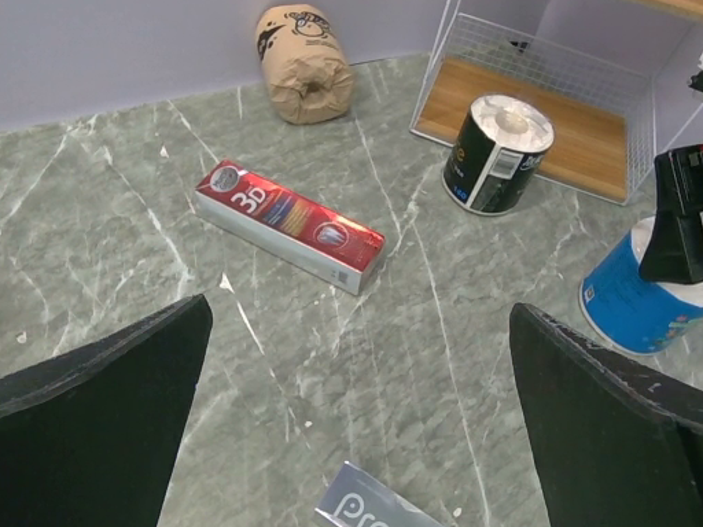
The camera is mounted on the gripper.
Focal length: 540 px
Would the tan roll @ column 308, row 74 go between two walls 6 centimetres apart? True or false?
False.

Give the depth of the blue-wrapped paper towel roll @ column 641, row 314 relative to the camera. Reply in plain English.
It's about 51.4 centimetres away.

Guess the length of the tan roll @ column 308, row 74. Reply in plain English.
I make the tan roll @ column 308, row 74 about 14.3 centimetres.

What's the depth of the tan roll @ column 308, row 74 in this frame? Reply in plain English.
That's 61.8 centimetres.

